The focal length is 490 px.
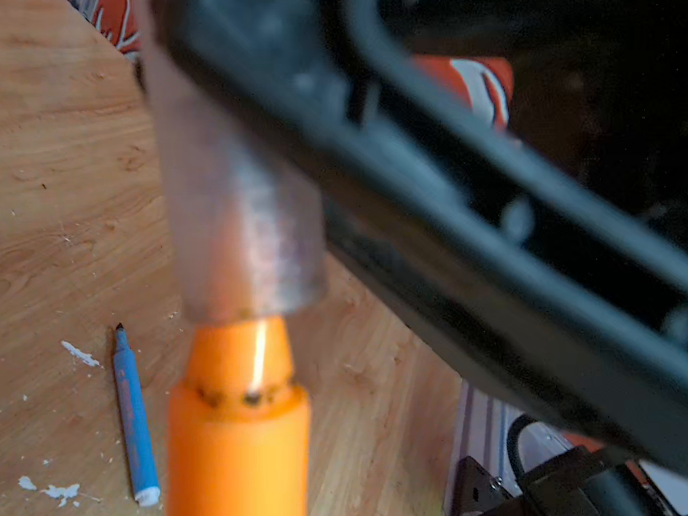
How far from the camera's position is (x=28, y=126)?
1.339 feet

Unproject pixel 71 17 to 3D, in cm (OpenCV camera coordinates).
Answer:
(-35.7, -29.8, 60.5)

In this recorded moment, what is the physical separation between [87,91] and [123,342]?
335 millimetres

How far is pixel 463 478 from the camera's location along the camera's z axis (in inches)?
19.41

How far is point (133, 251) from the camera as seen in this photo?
0.396m

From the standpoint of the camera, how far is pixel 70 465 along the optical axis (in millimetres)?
243

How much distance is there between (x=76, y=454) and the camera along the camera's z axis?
25.1 centimetres

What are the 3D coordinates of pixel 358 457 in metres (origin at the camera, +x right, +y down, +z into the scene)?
(0.010, 0.158, 0.420)

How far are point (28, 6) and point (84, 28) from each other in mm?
72

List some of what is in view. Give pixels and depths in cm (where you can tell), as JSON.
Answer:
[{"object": "clear pen cap", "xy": [243, 227]}, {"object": "blue pen", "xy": [133, 416], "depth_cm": 28.1}]

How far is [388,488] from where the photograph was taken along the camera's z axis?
0.419 m

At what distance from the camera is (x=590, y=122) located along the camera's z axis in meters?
0.078

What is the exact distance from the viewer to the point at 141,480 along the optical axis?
0.258 m

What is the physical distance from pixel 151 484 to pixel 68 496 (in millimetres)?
47
